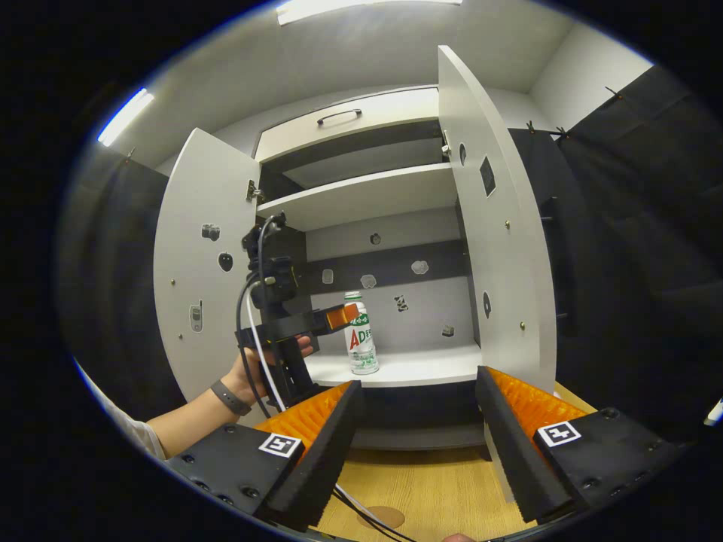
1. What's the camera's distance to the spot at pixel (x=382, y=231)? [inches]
Approximately 29.3 inches.
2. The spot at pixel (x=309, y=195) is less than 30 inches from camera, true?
yes
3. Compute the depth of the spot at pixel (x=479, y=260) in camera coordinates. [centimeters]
Roughly 30.7 centimeters from the viewpoint.
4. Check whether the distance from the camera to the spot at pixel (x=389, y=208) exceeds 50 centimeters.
yes
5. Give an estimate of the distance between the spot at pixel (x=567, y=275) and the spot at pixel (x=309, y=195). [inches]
Somewhere around 38.0 inches.
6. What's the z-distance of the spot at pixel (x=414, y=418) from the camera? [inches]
19.1 inches, roughly.
